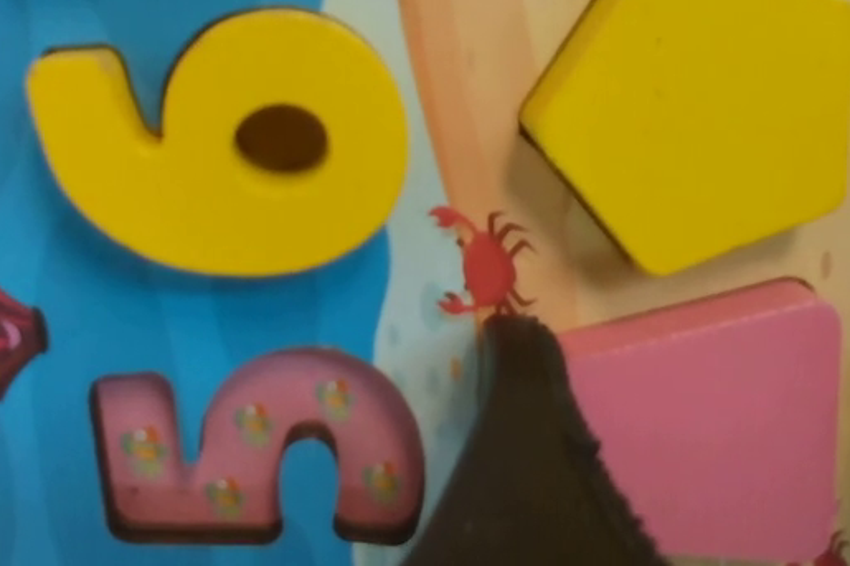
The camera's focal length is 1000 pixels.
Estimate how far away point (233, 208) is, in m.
0.107
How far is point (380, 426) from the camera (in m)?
0.123
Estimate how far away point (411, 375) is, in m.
0.121
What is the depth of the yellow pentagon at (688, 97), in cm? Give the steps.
Actual size ~ 3.5 cm
Opposite edges: (577, 23), (842, 200)
Size in pixels = sqrt((842 - 577)**2 + (200 - 23)**2) = 319 px
Distance from the camera = focal length * actual size / size in pixels = 1000 * 3.5 / 319 = 11.0 cm
